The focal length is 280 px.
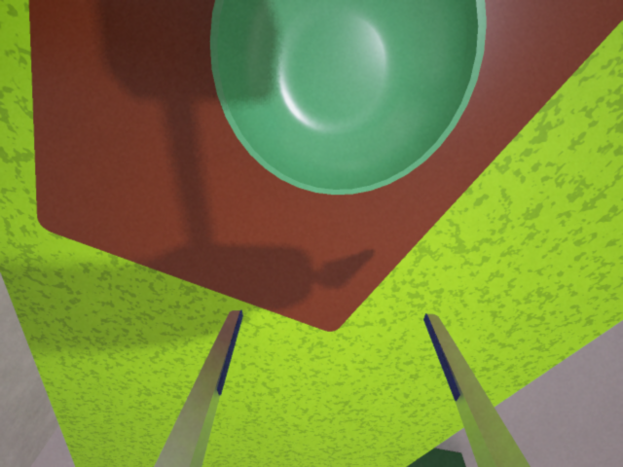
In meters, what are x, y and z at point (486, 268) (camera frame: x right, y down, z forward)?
(0.136, 0.027, 0.220)

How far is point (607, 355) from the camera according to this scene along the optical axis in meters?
1.579

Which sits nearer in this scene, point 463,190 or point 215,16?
point 215,16

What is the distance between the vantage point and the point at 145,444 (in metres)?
0.432

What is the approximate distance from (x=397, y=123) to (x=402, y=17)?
46 millimetres

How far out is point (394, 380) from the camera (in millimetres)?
314

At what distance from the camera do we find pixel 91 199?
195 mm

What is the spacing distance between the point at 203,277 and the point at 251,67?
16.2 cm

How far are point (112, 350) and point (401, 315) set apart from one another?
29.6 centimetres

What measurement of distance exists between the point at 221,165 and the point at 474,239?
7.21 inches

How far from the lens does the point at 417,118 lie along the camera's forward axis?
14.7 cm

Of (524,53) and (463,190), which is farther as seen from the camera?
(463,190)

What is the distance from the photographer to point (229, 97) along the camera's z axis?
132 mm

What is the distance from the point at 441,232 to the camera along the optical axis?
203mm

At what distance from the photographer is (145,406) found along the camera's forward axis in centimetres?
36.3

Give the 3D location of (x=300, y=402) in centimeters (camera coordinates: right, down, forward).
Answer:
(-1.4, 20.6, 34.6)
